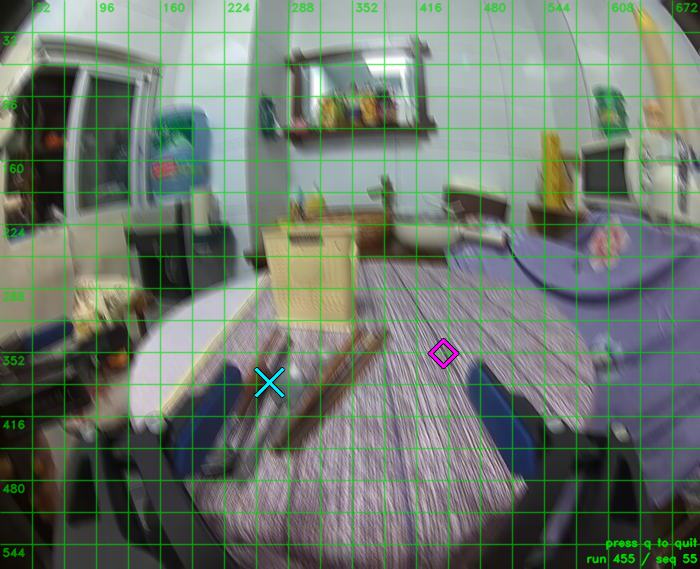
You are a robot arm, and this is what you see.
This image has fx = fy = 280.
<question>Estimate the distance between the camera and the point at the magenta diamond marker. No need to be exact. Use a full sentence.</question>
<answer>Looking through the camera, the point at the magenta diamond marker is about 35 centimetres away.</answer>
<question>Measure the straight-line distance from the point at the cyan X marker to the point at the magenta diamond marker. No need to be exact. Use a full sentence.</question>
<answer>The Euclidean distance from the point at the cyan X marker to the point at the magenta diamond marker measures 23 centimetres.</answer>
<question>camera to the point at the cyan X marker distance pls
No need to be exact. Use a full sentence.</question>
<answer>From the lens, the point at the cyan X marker is about 30 centimetres away.</answer>
